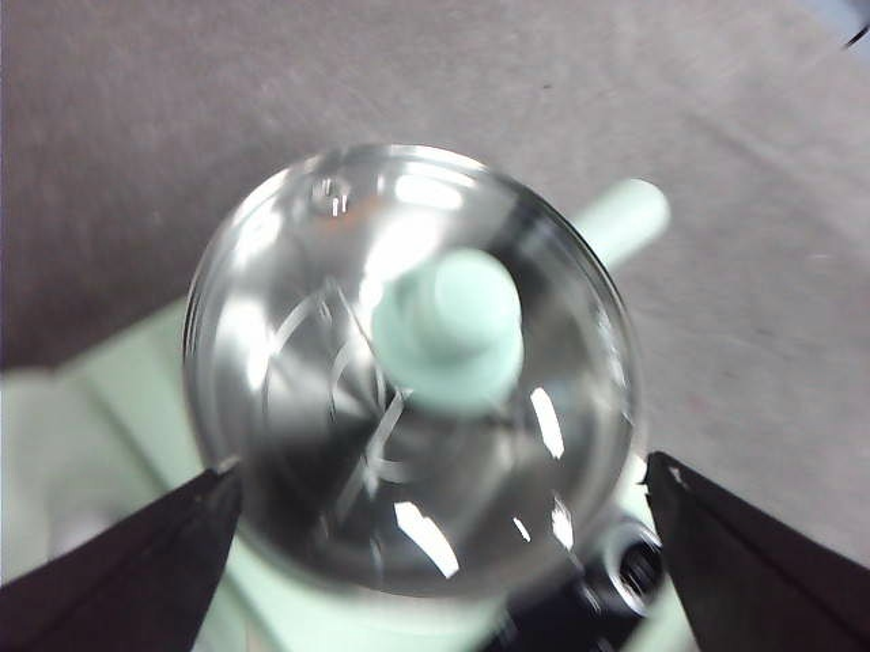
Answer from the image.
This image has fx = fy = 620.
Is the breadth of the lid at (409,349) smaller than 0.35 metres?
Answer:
Yep.
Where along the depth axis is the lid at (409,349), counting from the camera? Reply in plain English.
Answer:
Depth: 0.178 metres.
